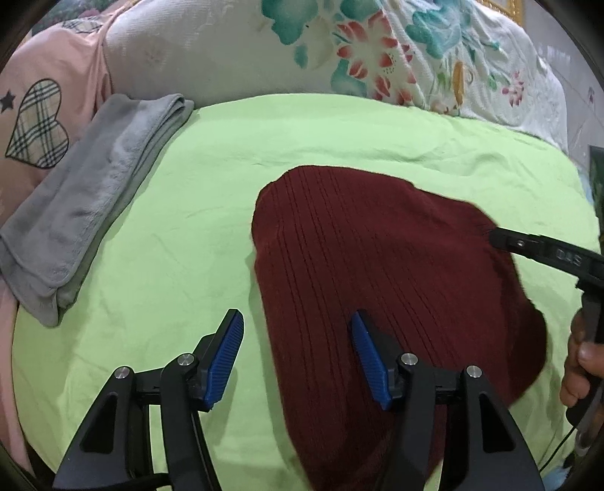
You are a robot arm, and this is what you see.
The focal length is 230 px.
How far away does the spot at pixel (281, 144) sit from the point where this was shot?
I'd say 33.0 cm.
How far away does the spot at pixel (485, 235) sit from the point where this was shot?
I'd say 18.5 cm.
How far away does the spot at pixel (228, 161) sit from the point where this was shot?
I'd say 31.7 cm.
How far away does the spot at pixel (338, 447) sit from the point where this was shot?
I'd say 9.0 cm.
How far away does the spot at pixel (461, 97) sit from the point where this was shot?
I'd say 37.3 cm.
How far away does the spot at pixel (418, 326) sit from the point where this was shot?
I'd say 11.5 cm.
